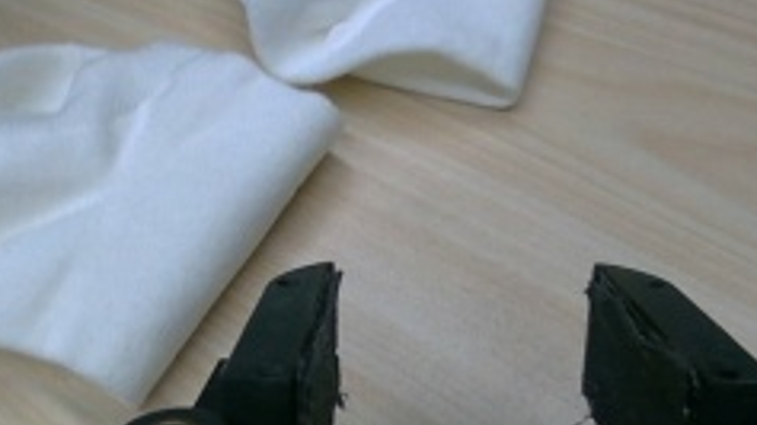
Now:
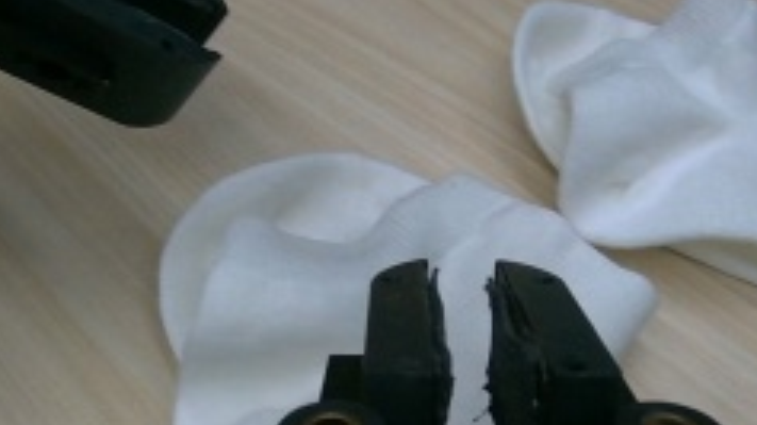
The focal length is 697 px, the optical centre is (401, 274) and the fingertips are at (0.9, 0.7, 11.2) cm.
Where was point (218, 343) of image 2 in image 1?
out of view
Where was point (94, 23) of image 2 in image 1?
out of view
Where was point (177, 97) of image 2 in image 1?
out of view
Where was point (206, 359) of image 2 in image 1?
out of view
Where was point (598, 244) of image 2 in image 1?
[294, 83]
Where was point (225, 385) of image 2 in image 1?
out of view
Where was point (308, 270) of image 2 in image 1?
out of view
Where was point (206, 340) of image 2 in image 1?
out of view
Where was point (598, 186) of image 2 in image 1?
[297, 34]
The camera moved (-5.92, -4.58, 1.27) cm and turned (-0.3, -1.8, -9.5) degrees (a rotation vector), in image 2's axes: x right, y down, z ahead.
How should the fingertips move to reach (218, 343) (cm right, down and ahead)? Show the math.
Same point in image 1: out of view, so can't triangulate
Depth ≈ 13.5 cm
Right of the camera = (x - centre x) · depth / focal length = (218 - 401) · 13.5 / 697 = -3.5 cm
Down from the camera = (y - centre y) · depth / focal length = (343 - 274) · 13.5 / 697 = 1.3 cm
Offset = (right, down, depth) - fingertips = (-3.5, 1.3, 13.5) - (0.9, 0.7, 11.2) = (-4.4, 0.6, 2.3) cm
Between the fingers? no
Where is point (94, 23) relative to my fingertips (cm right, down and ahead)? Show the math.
Same point in image 1: out of view, so can't triangulate
Depth ≈ 12.4 cm
Right of the camera = (x - centre x) · depth / focal length = (94 - 401) · 12.4 / 697 = -5.5 cm
Down from the camera = (y - centre y) · depth / focal length = (23 - 274) · 12.4 / 697 = -4.5 cm
Offset = (right, down, depth) - fingertips = (-5.5, -4.5, 12.4) - (0.9, 0.7, 11.2) = (-6.4, -5.2, 1.2) cm
Between the fingers? no
